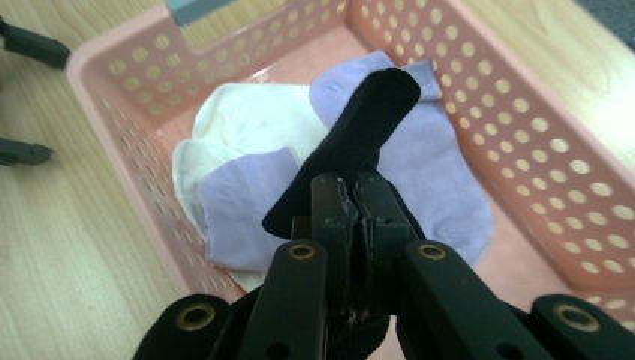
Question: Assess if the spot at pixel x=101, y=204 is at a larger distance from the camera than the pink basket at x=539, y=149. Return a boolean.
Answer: true

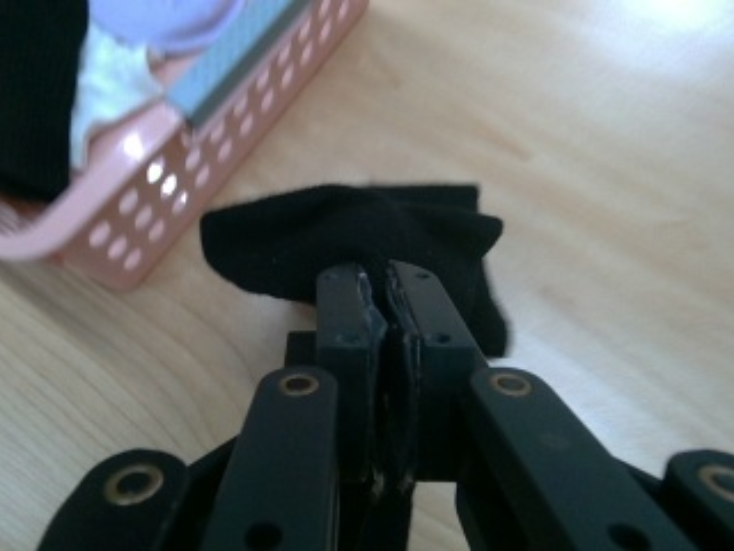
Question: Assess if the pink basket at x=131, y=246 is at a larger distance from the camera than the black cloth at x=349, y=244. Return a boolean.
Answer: true

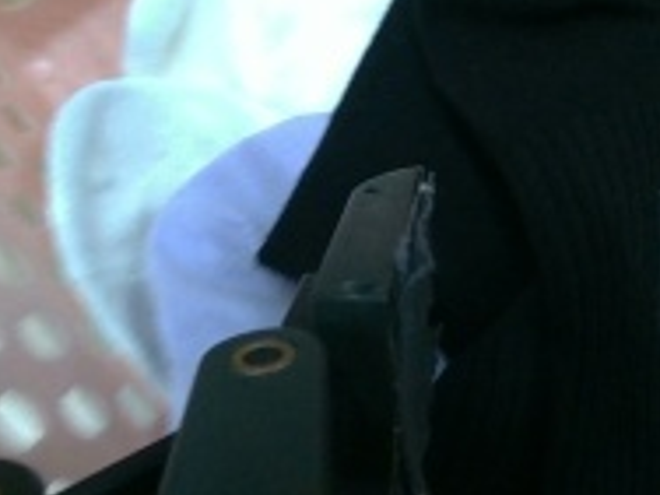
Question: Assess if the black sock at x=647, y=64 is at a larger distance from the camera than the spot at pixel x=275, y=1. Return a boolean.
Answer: false

